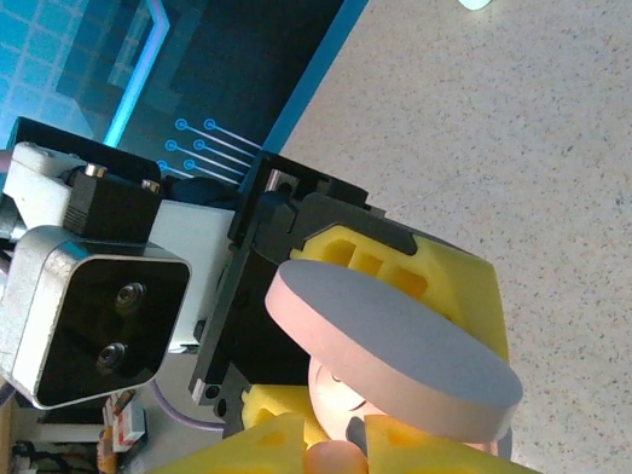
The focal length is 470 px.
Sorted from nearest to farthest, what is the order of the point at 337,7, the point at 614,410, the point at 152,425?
the point at 614,410 < the point at 337,7 < the point at 152,425

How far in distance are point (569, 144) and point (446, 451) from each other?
1.275 ft

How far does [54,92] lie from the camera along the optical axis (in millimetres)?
639

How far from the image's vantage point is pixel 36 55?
2.000 feet

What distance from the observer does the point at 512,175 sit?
42.3 cm

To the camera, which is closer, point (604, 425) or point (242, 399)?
point (242, 399)

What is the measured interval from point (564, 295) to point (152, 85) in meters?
0.594

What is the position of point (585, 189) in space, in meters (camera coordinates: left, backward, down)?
(-0.215, -0.370, -0.038)

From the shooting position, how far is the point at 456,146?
482mm

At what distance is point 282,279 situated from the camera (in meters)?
0.100

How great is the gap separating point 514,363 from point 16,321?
359 mm

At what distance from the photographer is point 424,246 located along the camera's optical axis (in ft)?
0.400

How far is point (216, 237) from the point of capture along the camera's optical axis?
172mm

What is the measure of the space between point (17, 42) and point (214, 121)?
264 mm

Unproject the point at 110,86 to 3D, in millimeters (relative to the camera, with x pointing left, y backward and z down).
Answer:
(280, -663, -205)

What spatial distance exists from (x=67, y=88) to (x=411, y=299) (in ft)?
2.217

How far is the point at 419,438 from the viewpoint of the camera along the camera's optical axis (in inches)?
2.99

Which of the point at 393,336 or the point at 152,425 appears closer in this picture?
the point at 393,336

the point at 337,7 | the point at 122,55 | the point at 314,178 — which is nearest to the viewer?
the point at 314,178

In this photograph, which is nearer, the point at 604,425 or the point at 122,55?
the point at 604,425

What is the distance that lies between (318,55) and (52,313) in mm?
702

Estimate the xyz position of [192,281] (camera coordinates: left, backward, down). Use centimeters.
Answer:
(4.4, -17.0, 1.6)

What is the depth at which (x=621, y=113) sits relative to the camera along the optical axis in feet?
1.198
